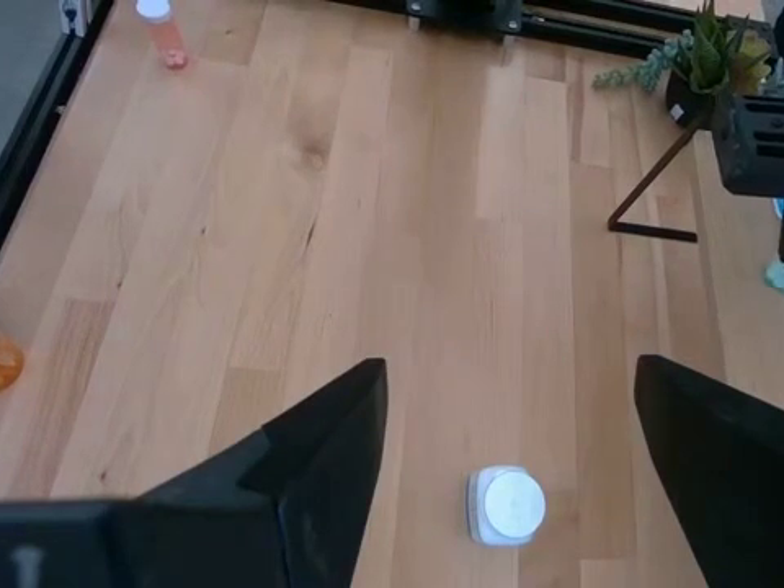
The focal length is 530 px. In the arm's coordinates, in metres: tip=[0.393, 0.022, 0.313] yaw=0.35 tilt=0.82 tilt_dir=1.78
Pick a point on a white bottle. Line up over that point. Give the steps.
White bottle: at (508, 502)
Where the gripper would land: (418, 495)
Gap right in the image ≈ 0.051 m
Gap up in the image ≈ -0.009 m
Image right, in the arm's axes = (cos(yaw), sin(yaw)) = (cos(0.35), sin(0.35)) = (0.939, 0.343)
Image up, in the arm's axes = (-sin(yaw), cos(yaw)) = (-0.343, 0.939)
Move = gap right × image right + gap up × image up = 0.051 × (0.939, 0.343) + (-0.009) × (-0.343, 0.939) = (0.051, 0.009) m
Target = tip + move = (0.393, 0.022) + (0.051, 0.009) = (0.444, 0.031) m
Length of the move = √(0.051² + 0.009²) = 0.052 m
Lined up to begin with (within 0.02 m)? 0.052 ≥ 0.02, so no
